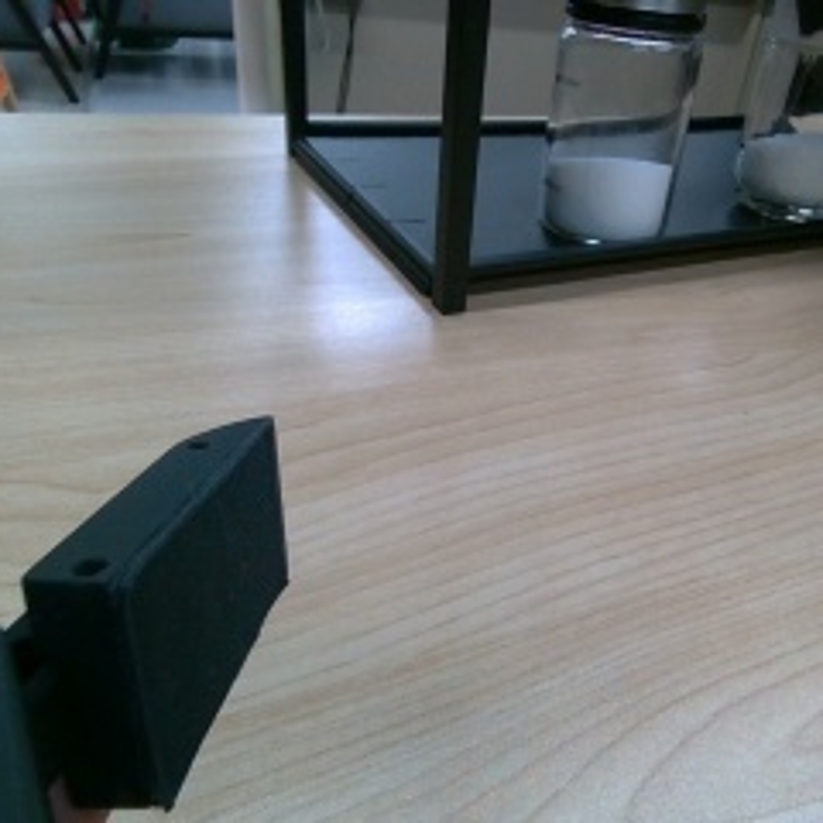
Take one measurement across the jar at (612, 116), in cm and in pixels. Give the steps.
Physical size ~ 5.3 cm
Opposite edges: (553, 108), (682, 127)
Size in the image = sqrt((682 - 553)**2 + (127 - 108)**2) = 130 px
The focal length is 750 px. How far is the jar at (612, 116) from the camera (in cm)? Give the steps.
Distance from the camera = focal length * physical size / size in the image = 750 * 5.3 / 130 = 30.6 cm
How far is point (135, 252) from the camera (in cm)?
29.1
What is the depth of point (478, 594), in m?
0.170
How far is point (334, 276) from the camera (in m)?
0.293
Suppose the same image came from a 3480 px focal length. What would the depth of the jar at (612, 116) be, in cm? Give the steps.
Distance from the camera = focal length * physical size / size in the image = 3480 * 5.3 / 130 = 141.9 cm
